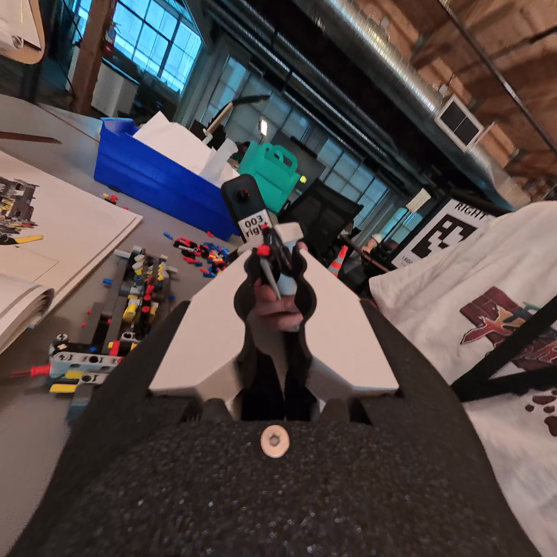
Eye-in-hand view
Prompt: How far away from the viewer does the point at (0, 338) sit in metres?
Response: 0.13 m.

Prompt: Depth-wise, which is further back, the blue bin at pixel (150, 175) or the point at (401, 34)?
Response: The point at (401, 34).

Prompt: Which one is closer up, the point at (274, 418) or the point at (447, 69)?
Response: The point at (274, 418).

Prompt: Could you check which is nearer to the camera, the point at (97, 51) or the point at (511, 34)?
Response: The point at (511, 34).

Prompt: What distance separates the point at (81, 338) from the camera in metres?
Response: 0.18 m.

